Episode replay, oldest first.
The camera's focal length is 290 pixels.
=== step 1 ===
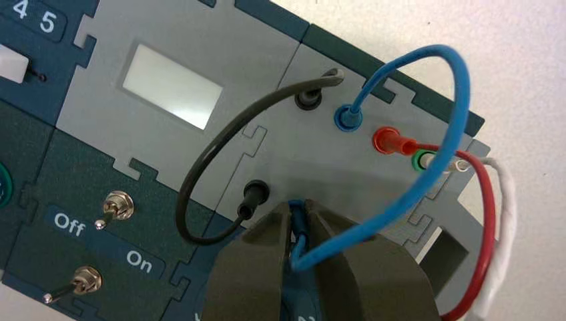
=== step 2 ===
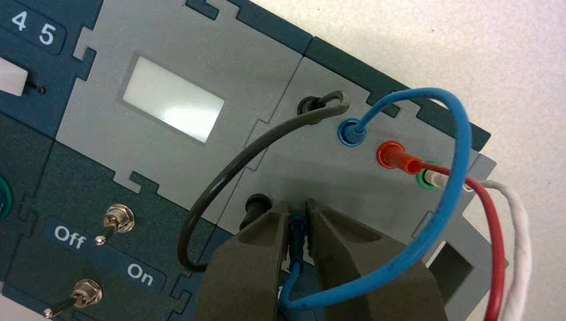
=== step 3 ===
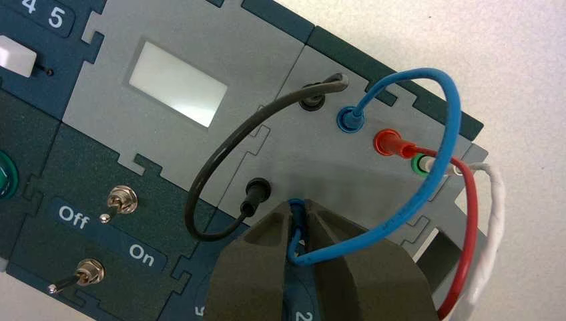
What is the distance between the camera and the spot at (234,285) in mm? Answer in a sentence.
The camera sees the spot at (234,285) at a depth of 70 millimeters.

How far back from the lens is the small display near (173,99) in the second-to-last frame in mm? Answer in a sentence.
The small display near (173,99) in the second-to-last frame is at a depth of 144 millimeters.

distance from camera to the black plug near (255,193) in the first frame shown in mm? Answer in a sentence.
The black plug near (255,193) in the first frame shown is at a depth of 139 millimeters.

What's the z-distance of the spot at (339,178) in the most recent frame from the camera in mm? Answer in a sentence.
Relative to the camera, the spot at (339,178) in the most recent frame sits at a depth of 151 millimeters.

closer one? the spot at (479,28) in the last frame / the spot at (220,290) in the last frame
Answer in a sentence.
For the spot at (479,28) in the last frame versus the spot at (220,290) in the last frame, closer to the camera is the spot at (220,290) in the last frame.

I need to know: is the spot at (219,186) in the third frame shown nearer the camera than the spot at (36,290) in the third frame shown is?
yes

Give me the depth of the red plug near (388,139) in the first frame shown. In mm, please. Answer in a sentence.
The distance from the camera to the red plug near (388,139) in the first frame shown is 132 millimeters.

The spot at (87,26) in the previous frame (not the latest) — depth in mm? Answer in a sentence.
By my estimate, the spot at (87,26) in the previous frame (not the latest) is 140 millimeters from the camera.

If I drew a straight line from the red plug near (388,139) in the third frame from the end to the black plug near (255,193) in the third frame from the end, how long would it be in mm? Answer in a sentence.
The 3D distance between the red plug near (388,139) in the third frame from the end and the black plug near (255,193) in the third frame from the end comes to 68 millimeters.

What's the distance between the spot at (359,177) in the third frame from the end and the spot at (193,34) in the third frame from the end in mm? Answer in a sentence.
The segment joining the spot at (359,177) in the third frame from the end and the spot at (193,34) in the third frame from the end has a length of 111 millimeters.

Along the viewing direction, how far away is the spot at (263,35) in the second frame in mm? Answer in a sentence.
The spot at (263,35) in the second frame has a depth from the camera of 135 millimeters.

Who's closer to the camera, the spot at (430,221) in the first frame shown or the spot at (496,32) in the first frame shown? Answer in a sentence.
Between the spot at (430,221) in the first frame shown and the spot at (496,32) in the first frame shown, the lens is nearest to the spot at (430,221) in the first frame shown.

